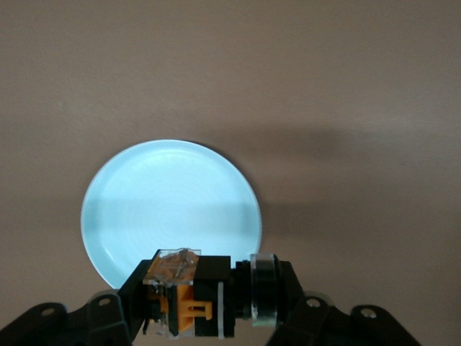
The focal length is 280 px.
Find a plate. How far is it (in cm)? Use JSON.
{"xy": [169, 201], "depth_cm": 29.7}
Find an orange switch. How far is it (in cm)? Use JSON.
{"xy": [189, 295], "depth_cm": 12.7}
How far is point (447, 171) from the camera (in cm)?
30.7
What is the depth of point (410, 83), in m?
0.290
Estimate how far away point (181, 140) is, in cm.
29.4
